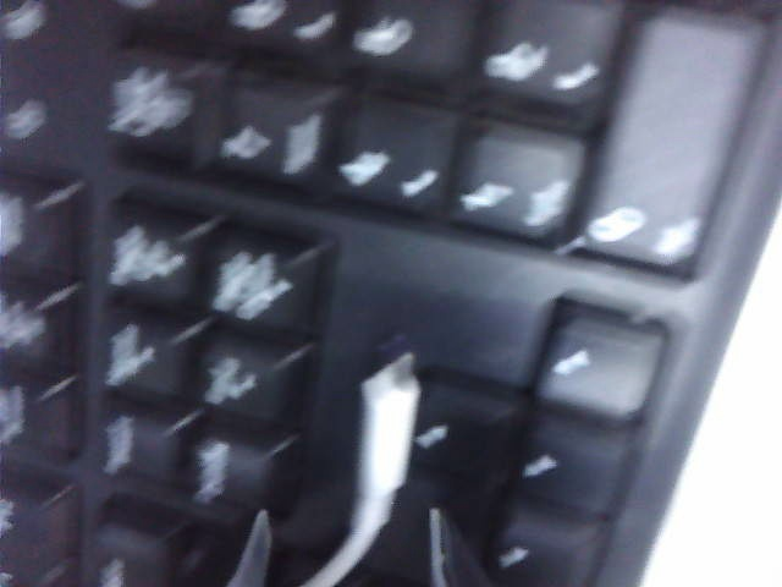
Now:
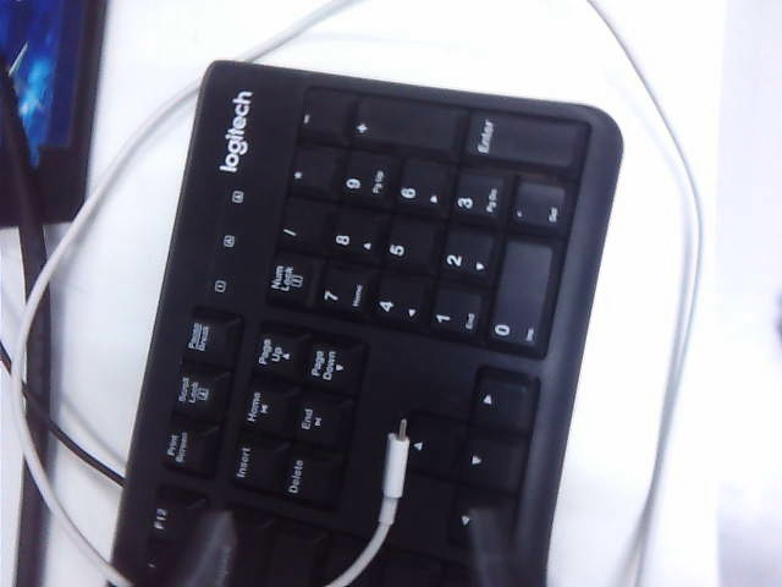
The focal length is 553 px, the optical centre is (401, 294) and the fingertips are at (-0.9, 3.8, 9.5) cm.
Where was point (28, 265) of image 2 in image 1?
out of view
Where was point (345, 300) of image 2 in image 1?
[275, 156]
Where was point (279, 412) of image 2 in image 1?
[169, 367]
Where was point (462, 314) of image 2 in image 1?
[521, 193]
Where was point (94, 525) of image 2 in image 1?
out of view
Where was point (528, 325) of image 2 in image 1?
[667, 219]
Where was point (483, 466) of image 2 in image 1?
[555, 474]
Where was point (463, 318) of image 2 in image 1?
[523, 201]
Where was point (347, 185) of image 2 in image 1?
out of view
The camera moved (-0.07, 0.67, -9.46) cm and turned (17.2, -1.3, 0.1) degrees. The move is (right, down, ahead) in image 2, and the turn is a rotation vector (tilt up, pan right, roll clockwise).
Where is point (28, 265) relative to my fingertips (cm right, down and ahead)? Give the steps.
Same point in image 1: out of view, so can't triangulate
Estimated depth ≈ 22.1 cm
Right of the camera = (x − centre x) × depth / focal length = (28 − 401) × 22.1 / 553 = -14.9 cm
Down from the camera = (y − centre y) × depth / focal length = (265 − 294) × 22.1 / 553 = -1.2 cm
From the fingertips = (right, down, depth) − fingertips = (-14.9, -1.2, 22.1) − (-0.9, 3.8, 9.5) = (-14.0, -5.0, 12.6) cm
Between the fingers? no
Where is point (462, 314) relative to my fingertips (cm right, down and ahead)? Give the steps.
Same point in image 1: (521, 193)
Lens distortion: small
Corrected for the turn = (521, 193) rotated by (-17.2, 1.3, -0.1) degrees = (533, 360)
Shift in x = 533 − 462 = 71 px
Pixels from centre = 533 − 401 = 132 px
Depth = (focal length × move right − pixels from centre × move ahead) / shift = (553 × (-0.07) − 132 × (-9.46)) / 71 = (-38.71 − (-1248.72)) / 71 = 1210.01 / 71 = 17.0 cm
Right of the camera = (x − centre x) × depth / focal length = (462 − 401) × 17.0 / 553 = 1.9 cm
Down from the camera = (y − centre y) × depth / focal length = (314 − 294) × 17.0 / 553 = 0.6 cm
From the fingertips = (right, down, depth) − fingertips = (1.9, 0.6, 17.0) − (-0.9, 3.8, 9.5) = (2.8, -3.2, 7.5) cm
Between the fingers? no
